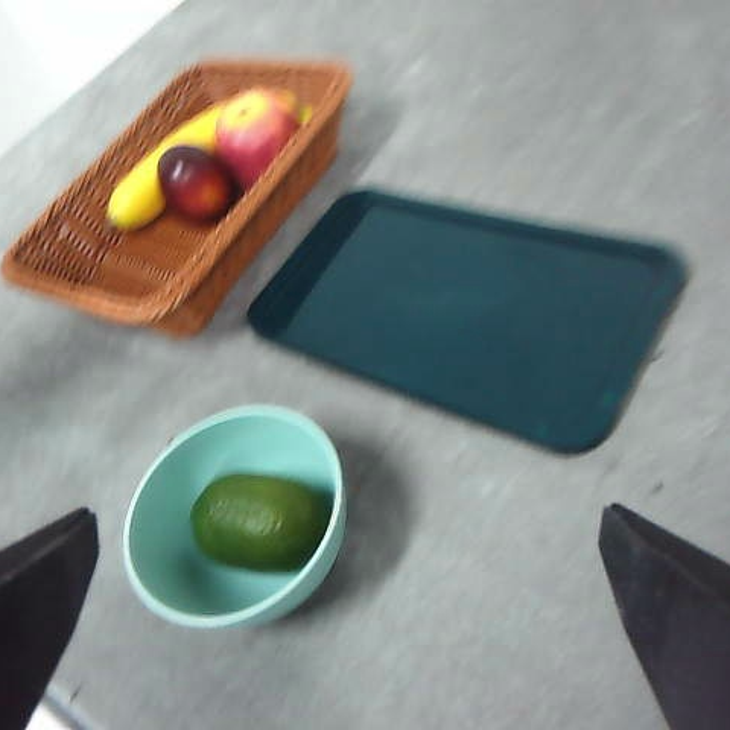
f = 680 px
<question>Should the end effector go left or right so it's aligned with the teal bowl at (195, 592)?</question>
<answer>left</answer>
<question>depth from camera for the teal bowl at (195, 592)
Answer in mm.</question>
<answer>355</answer>
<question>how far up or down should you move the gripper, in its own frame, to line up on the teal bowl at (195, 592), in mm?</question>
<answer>down by 167</answer>
